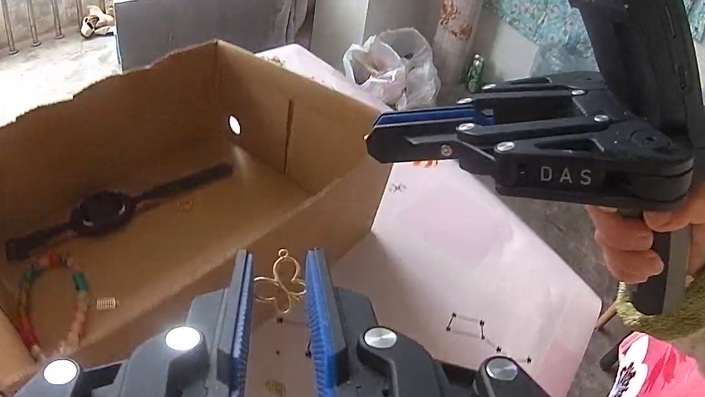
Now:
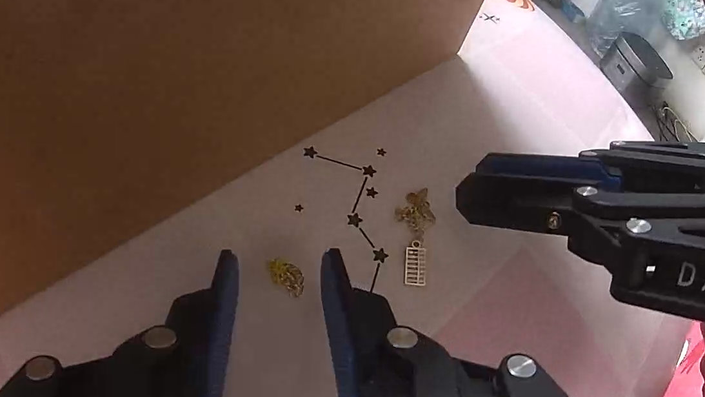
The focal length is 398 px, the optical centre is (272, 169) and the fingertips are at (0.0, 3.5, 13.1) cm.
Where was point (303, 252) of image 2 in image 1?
[283, 375]
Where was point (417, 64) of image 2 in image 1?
[344, 245]
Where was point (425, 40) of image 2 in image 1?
[347, 227]
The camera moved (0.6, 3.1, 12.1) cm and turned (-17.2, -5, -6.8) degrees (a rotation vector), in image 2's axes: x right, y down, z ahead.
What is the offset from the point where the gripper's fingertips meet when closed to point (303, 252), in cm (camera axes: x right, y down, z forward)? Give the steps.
Match in image 1: (283, 375)
Lens distortion: too large to triangulate
Depth ≈ 13.9 cm
Right of the camera = (x - centre x) * depth / focal length = (303 - 272) * 13.9 / 398 = 1.1 cm
Down from the camera = (y - centre y) * depth / focal length = (252 - 169) * 13.9 / 398 = 2.9 cm
From the fingertips = (right, down, depth) - fingertips = (1.1, 2.9, 13.9) - (0.0, 3.5, 13.1) = (1.1, -0.6, 0.8) cm
Is that point where the fingertips would close? maybe
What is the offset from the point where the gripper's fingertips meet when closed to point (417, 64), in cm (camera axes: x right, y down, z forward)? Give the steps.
Match in image 1: (344, 245)
Lens distortion: too large to triangulate
Depth ≈ 18.5 cm
Right of the camera ≈ 7.3 cm
Down from the camera ≈ -5.3 cm
From the fingertips = (right, down, depth) - fingertips = (7.3, -5.3, 18.5) - (0.0, 3.5, 13.1) = (7.3, -8.8, 5.4) cm
Is that point where the fingertips would close? no
